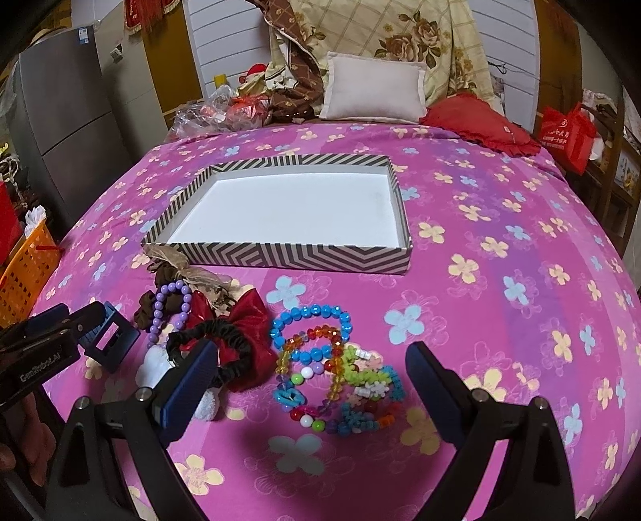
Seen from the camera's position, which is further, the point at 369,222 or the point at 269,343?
the point at 369,222

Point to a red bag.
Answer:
(567, 134)

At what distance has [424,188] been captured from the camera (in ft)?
1.128

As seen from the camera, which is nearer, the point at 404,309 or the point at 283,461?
the point at 283,461

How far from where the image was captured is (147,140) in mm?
1258

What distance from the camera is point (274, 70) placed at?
0.776 meters

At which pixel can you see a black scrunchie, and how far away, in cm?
[234, 341], 17.8 cm

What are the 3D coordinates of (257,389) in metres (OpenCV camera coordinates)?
(-0.041, 0.092, 0.178)

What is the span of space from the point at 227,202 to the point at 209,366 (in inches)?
12.81

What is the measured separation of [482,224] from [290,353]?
301 millimetres

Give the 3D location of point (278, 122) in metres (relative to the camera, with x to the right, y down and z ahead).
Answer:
(-0.123, -0.606, 0.843)

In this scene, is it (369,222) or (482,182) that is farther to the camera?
(482,182)

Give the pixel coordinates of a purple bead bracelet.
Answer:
(170,305)

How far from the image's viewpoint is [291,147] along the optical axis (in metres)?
0.517

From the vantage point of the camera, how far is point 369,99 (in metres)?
0.713

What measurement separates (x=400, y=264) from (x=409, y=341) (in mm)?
75

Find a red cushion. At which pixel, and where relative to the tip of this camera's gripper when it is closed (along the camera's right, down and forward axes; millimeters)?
(481, 124), offset (509, -479, 360)

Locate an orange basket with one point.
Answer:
(24, 265)

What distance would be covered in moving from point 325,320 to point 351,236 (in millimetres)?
113

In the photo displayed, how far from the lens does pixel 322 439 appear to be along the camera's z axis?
0.482ft

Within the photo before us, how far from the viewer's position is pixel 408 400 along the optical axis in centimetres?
15.6

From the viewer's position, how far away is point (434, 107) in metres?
0.652

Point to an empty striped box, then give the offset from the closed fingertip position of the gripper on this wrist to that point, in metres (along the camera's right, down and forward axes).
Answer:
[281,255], offset (-0.029, -0.056, 0.113)
